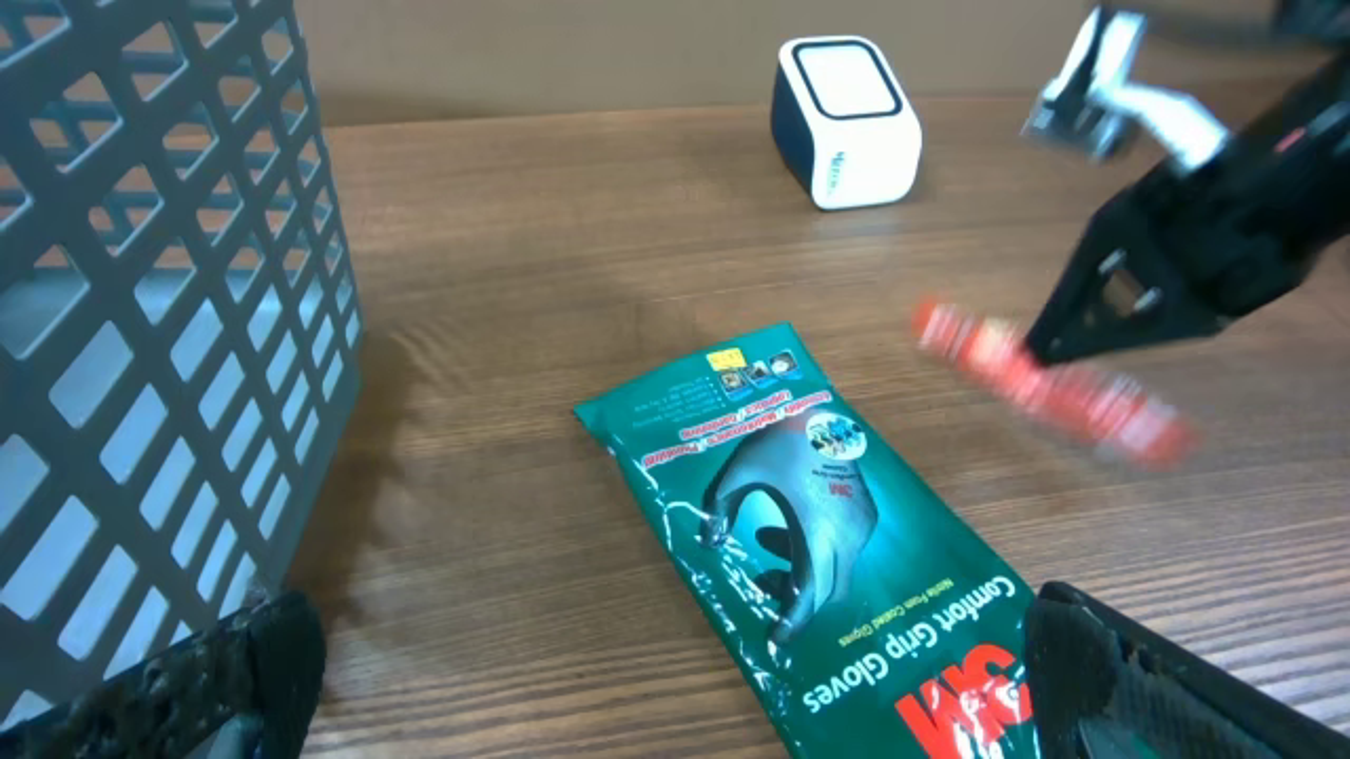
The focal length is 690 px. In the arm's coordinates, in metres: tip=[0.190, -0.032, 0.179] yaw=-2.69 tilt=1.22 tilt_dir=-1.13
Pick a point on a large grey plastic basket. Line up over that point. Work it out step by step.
Large grey plastic basket: pixel (180, 315)
Spot straight below the gripper: below the picture
Offset right in the picture ≈ -0.141 m
Offset up in the picture ≈ 0.104 m
Picture right, in the arm's axes = (cos(yaw), sin(yaw)) = (cos(-2.69), sin(-2.69)) = (-0.900, -0.436)
Picture up, in the arm's axes = (-sin(yaw), cos(yaw)) = (0.436, -0.900)
Move = offset right × picture right + offset up × picture up = -0.141 × (-0.900, -0.436) + 0.104 × (0.436, -0.900) = (0.172, -0.032) m
New position = tip + move = (0.190, -0.032) + (0.172, -0.032) = (0.362, -0.064) m
Distance to move = √(0.172² + (-0.032)²) = 0.175 m
Lined up already (within 0.02 m)? 0.175 ≥ 0.02, so no
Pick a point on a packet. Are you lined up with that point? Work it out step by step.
Packet: pixel (865, 604)
Spot straight below the gripper: below the picture
Offset right in the picture ≈ 0.087 m
Offset up in the picture ≈ 0.090 m
Picture right, in the arm's axes = (cos(yaw), sin(yaw)) = (cos(-2.69), sin(-2.69)) = (-0.900, -0.436)
Picture up, in the arm's axes = (-sin(yaw), cos(yaw)) = (0.436, -0.900)
Move = offset right × picture right + offset up × picture up = 0.087 × (-0.900, -0.436) + 0.090 × (0.436, -0.900) = (-0.039, -0.119) m
New position = tip + move = (0.190, -0.032) + (-0.039, -0.119) = (0.151, -0.151) m
Distance to move = √((-0.039)² + (-0.119)²) = 0.125 m
Lined up (within 0.02 m)? 0.125 ≥ 0.02, so no
